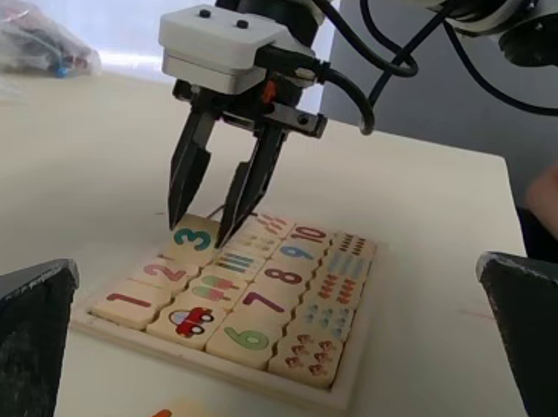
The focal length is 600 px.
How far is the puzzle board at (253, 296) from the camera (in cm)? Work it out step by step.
Actual span ≈ 12.4 cm
Edge pixels: (140, 261), (369, 332)
Apparent span = sqrt((369 - 140)^2 + (332 - 261)^2) = 240 px
Distance = focal length * actual span / apparent span = 600 * 12.4 / 240 = 31.0 cm
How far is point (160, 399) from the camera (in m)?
0.23
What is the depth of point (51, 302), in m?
0.09
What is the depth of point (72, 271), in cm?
10.2
